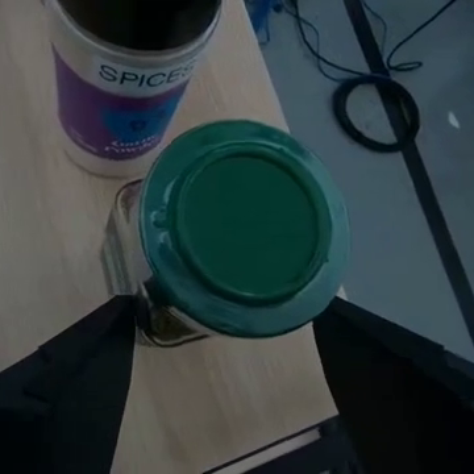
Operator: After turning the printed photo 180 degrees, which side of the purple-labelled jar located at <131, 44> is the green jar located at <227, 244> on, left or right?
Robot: left
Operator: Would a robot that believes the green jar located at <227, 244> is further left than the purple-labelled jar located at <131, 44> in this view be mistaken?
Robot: yes
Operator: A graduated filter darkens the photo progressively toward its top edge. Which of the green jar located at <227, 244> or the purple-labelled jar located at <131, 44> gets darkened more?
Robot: the purple-labelled jar
